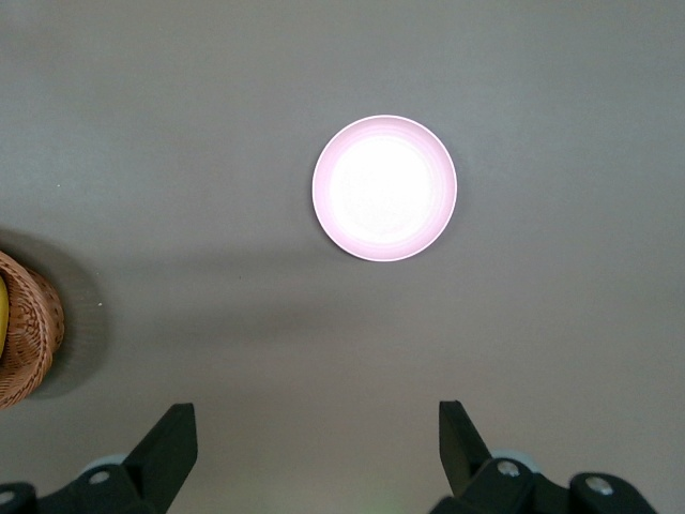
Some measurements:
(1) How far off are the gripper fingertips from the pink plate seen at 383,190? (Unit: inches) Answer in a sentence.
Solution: From the fingertips, the distance to the pink plate seen at 383,190 comes to 17.4in.
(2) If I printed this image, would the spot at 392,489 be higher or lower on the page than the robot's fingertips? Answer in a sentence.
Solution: In the image, the spot at 392,489 appears lower than the robot's fingertips.
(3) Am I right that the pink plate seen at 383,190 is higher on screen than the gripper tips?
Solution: Yes.
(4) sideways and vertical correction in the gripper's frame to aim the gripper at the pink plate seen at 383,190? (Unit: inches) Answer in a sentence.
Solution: To line the gripper up with the pink plate seen at 383,190 in its own frame, it should move 2.7in right and 4.2in up.
